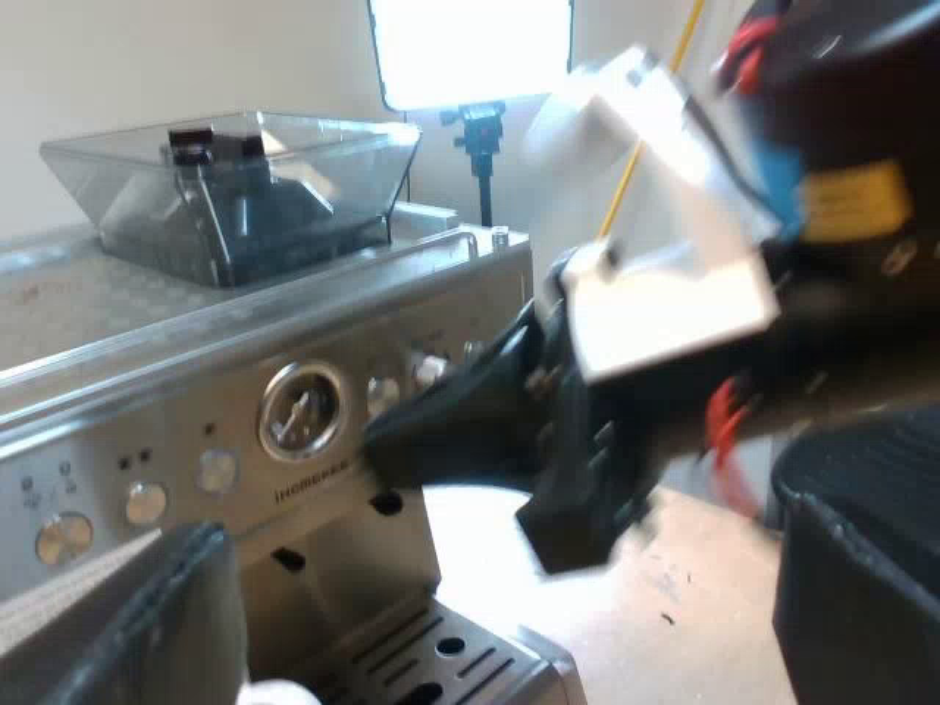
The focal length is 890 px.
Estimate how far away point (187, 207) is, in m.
0.40
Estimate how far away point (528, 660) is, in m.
0.55
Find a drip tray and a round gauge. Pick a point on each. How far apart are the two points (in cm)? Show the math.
Drip tray: pixel (426, 657), depth: about 55.8 cm
Round gauge: pixel (301, 404), depth: about 37.7 cm
Gap in the image plane: about 16.9 cm
Depth gap = 55.8 - 37.7 = 18.1 cm
Distance = sqrt(gap in the image plane^2 + depth gap^2) = sqrt(16.9^2 + 18.1^2) = 24.8 cm
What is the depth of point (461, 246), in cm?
43.8
